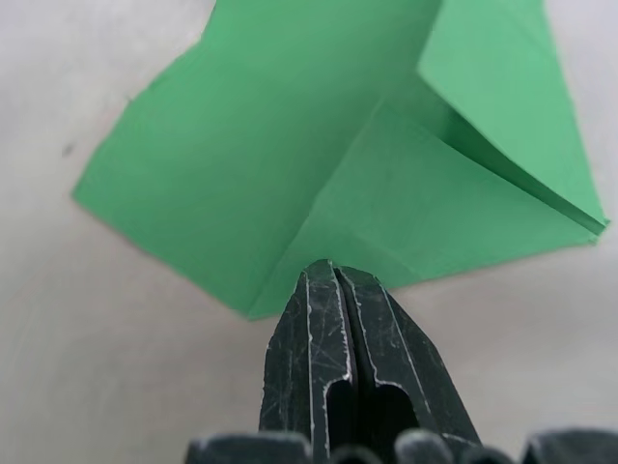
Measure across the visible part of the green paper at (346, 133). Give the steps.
True size ≈ 17.1 cm
Endpoints: (74, 195), (564, 85)
Apparent size = √((564 - 74)² + (195 - 85)²) = 502 px
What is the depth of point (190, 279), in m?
0.115
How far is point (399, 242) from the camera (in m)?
0.106
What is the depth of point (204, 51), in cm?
13.8
